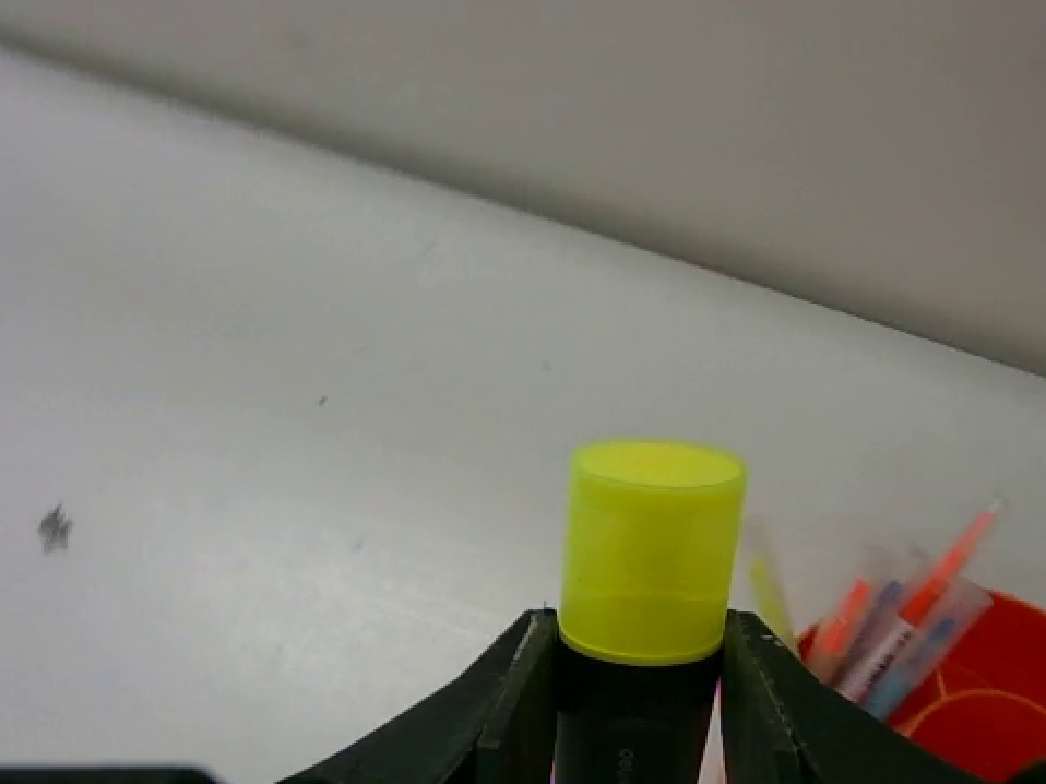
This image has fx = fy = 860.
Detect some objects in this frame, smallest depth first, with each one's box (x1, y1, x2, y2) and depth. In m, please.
1. colored pen: [834, 579, 904, 684], 0.283 m
2. colored pen: [806, 579, 871, 684], 0.286 m
3. colored pen: [863, 616, 956, 721], 0.287 m
4. colored pen: [839, 498, 1002, 701], 0.291 m

